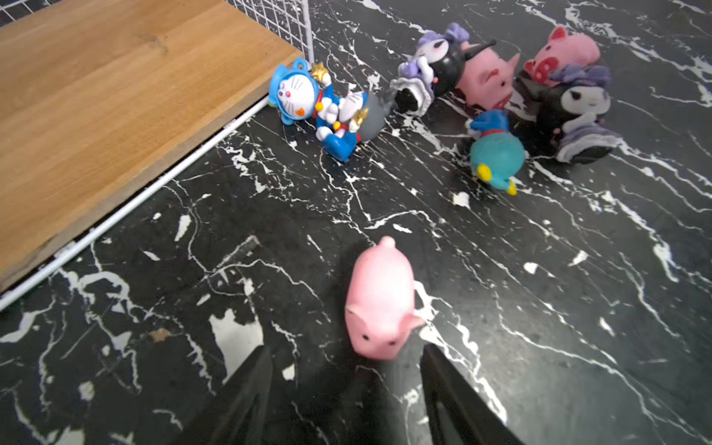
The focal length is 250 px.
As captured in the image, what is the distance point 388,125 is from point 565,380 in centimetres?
16.4

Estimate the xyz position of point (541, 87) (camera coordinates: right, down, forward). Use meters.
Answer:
(0.135, -0.085, 0.174)

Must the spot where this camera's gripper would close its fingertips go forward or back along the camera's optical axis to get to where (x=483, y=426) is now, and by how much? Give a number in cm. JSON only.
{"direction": "back", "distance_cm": 3.2}

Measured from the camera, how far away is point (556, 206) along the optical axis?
15.6cm

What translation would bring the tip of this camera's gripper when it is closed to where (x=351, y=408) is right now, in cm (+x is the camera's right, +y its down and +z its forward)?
(0.1, 3.0, 1.6)

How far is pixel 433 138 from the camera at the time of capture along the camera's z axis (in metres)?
0.174

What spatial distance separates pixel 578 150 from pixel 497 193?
5.2cm

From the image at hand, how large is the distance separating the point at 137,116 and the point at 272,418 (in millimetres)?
178

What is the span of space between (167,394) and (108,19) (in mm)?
253

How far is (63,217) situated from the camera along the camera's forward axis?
128mm

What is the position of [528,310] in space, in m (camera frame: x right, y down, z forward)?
(0.095, 0.046, 0.131)

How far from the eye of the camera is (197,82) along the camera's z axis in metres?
0.169

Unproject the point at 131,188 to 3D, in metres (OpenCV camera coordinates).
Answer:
(-0.123, -0.015, 0.141)

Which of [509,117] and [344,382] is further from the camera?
[509,117]

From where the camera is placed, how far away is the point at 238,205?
148 mm

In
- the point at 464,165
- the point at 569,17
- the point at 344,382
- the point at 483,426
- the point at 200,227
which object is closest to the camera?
the point at 483,426

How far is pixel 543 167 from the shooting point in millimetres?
167

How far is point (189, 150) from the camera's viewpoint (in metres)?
0.155

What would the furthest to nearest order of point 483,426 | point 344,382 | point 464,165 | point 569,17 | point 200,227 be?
point 569,17
point 464,165
point 200,227
point 344,382
point 483,426

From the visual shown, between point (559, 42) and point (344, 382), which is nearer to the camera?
point (344, 382)

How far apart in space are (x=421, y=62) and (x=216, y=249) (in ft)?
0.529

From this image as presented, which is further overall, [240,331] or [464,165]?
[464,165]

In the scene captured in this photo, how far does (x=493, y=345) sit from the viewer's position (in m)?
0.124

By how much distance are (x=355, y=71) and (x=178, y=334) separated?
0.655ft

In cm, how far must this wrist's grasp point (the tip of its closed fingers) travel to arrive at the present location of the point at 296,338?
3.7

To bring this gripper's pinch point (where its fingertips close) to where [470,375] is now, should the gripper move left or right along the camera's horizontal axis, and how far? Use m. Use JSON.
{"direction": "right", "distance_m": 0.058}

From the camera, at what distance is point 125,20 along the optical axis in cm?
19.1
